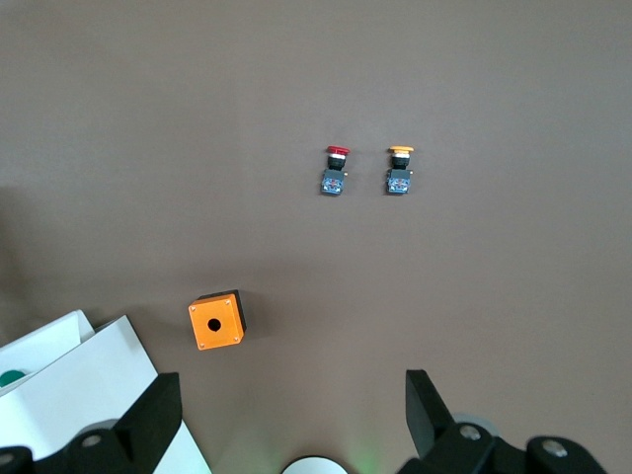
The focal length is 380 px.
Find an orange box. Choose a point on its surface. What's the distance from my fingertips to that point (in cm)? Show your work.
Where the fingertips would meet: pixel (293, 377), depth ≈ 16.4 cm
Orange box: pixel (215, 313), depth ≈ 62.7 cm
Ahead = object depth - fingertip depth = 62.7 - 16.4 = 46.3 cm
Right of the fingertips ≈ -15.7 cm
Down from the fingertips ≈ 6.3 cm
Total distance = √(ahead² + right² + down²) = √(46.3² + (-15.7)² + 6.3²) = 49.3 cm
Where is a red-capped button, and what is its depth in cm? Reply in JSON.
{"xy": [332, 148], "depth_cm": 63.0}
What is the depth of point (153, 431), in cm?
12.5
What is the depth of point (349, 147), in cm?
65.3
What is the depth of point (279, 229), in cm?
67.1
